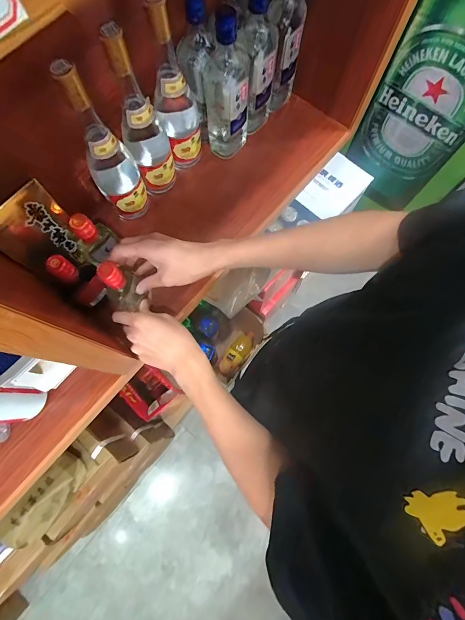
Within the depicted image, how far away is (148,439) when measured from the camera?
106.6 centimetres

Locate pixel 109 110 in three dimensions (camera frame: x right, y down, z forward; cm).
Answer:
(-18.1, -29.4, 47.4)

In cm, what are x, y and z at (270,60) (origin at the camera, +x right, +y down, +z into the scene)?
(6.4, -42.1, 54.4)

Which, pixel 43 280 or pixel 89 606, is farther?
pixel 89 606

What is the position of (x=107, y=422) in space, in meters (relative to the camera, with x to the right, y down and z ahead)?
(-0.382, 0.342, 0.984)

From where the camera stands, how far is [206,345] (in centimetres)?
132.6

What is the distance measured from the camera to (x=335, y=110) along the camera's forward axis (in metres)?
0.81

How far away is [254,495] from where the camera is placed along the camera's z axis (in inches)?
15.50

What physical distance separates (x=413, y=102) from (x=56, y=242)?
4.107 ft

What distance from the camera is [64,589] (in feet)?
4.40

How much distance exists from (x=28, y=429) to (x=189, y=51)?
676 mm

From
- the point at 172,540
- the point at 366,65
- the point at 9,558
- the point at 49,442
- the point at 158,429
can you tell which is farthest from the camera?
the point at 172,540

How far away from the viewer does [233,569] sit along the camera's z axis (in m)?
1.39

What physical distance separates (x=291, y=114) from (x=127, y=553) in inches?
67.01

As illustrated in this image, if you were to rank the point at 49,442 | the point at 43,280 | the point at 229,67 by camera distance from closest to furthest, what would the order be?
the point at 43,280
the point at 229,67
the point at 49,442

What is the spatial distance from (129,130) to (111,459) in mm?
749

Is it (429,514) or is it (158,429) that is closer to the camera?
(429,514)

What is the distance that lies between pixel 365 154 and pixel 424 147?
9.25 inches

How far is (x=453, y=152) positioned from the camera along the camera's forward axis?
114.5cm

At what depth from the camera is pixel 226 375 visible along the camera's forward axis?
4.694 feet

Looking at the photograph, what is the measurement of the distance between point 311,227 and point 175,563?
1.58 metres

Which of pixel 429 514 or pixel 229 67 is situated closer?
pixel 429 514

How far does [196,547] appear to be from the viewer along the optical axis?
1.34 metres
